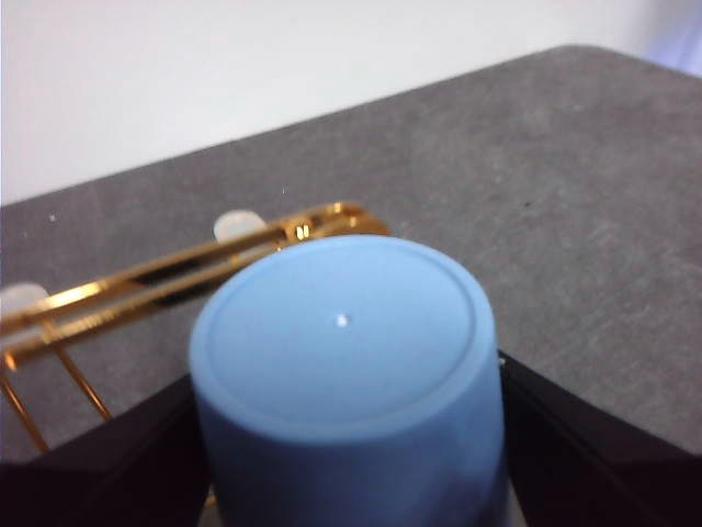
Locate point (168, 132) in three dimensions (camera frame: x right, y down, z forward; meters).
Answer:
(-0.206, -0.142, 0.540)

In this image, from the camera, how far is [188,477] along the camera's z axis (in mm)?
102

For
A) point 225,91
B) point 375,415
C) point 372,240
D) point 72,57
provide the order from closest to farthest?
1. point 375,415
2. point 372,240
3. point 72,57
4. point 225,91

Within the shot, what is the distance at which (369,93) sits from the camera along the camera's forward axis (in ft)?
2.096

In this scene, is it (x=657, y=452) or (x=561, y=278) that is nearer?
(x=657, y=452)

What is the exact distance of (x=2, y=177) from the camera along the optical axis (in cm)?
48.2

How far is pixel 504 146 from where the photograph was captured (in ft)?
1.805

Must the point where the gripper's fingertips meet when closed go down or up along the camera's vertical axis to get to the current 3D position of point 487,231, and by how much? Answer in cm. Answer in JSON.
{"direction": "up", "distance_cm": 5.6}

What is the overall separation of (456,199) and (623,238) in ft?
0.478

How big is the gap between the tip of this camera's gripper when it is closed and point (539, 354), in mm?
233

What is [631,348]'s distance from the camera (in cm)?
33.0

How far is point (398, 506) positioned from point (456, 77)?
2.326 ft

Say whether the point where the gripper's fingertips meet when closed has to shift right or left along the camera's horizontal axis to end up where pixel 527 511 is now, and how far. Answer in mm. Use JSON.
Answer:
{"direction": "right", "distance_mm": 36}

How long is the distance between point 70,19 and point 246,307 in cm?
47.5

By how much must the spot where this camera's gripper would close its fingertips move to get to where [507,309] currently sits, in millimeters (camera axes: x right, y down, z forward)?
(108, 6, 231)

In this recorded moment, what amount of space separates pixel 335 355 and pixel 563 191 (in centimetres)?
44.8

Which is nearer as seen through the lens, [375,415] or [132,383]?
[375,415]

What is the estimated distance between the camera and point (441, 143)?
0.564 meters

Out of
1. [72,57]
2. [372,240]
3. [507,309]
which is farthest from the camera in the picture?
[72,57]

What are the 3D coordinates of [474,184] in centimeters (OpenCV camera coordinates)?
(11.5, -7.9, 49.6)

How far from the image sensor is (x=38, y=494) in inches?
2.44

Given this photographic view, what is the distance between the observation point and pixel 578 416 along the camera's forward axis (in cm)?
9.3

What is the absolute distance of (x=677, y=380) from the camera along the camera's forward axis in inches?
12.16

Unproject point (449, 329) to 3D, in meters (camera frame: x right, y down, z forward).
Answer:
(0.016, 0.011, 0.087)

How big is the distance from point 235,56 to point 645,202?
43.1 centimetres

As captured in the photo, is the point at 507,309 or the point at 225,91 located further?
the point at 225,91

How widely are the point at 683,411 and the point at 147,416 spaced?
1.013 feet
